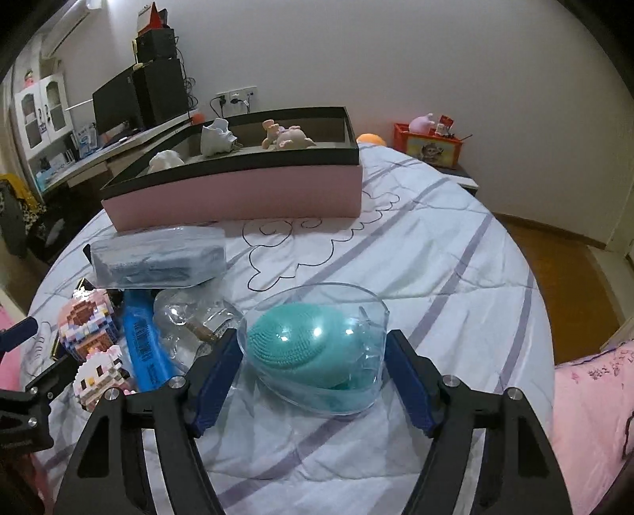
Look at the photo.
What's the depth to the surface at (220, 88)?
996 millimetres
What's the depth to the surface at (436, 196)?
209 millimetres
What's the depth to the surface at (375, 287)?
139 millimetres
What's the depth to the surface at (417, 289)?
135 millimetres
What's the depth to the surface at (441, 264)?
148 millimetres
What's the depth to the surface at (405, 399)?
81 millimetres
